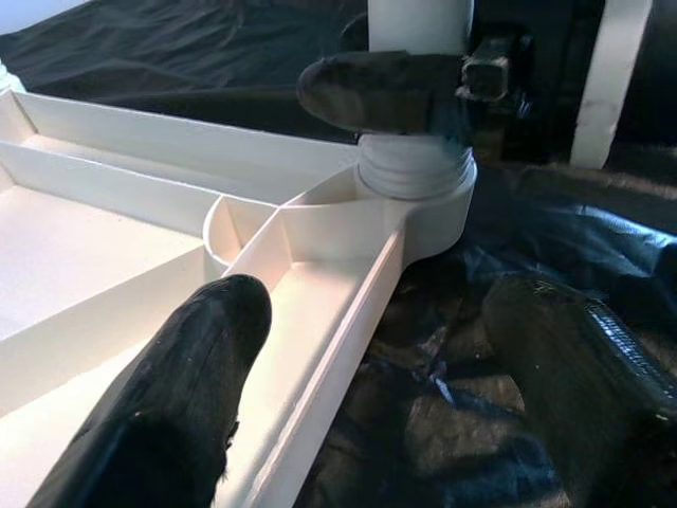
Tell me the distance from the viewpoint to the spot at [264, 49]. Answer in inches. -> 14.8 in
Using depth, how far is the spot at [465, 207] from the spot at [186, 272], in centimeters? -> 12.2 cm
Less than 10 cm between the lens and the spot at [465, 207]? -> nope
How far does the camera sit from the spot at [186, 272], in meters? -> 0.176 m
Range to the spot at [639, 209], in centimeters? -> 20.4 cm
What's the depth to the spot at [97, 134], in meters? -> 0.272 m
